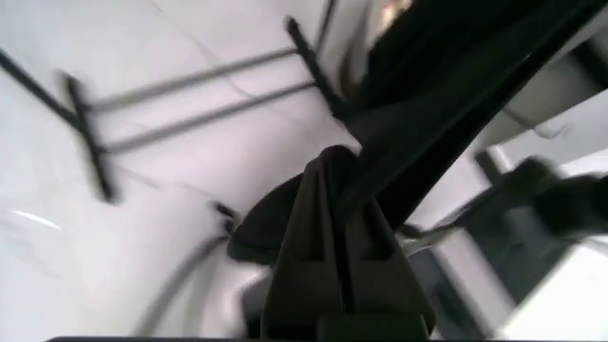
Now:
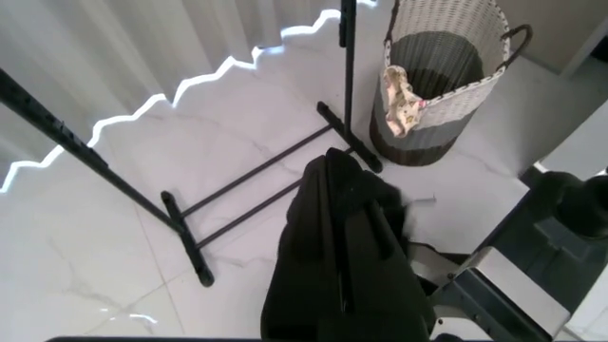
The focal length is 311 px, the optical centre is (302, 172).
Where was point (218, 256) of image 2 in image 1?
[128, 172]
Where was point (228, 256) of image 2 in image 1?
[142, 173]
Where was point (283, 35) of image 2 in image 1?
out of view
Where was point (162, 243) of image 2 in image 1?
[57, 141]
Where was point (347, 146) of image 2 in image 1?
[310, 79]
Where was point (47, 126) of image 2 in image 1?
out of view
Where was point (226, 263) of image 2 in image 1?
[138, 181]
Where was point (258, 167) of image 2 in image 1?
[200, 76]
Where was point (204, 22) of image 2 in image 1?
out of view
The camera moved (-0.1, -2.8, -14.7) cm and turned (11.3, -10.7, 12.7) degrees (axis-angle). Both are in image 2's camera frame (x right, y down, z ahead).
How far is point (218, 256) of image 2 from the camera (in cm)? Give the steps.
Match in image 1: (128, 172)
Lens distortion: small
With the camera's turn undone = (128, 172) rotated by (-11.3, 10.7, -12.7) degrees = (204, 262)
Shift in x = 204 - 218 = -14 px
Pixels from centre = 204 - 302 = -98 px
Depth = (focal length × move right - pixels from centre × move ahead) / shift = (311 × (-0.1) - (-98) × (-14.7)) / (-14) = (-31.1 - 1440.6) / (-14) = -1471.7 / (-14) = 105.1 cm
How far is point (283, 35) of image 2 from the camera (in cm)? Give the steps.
Match in image 1: out of view, so can't triangulate
Depth by eye ≈ 158.0 cm
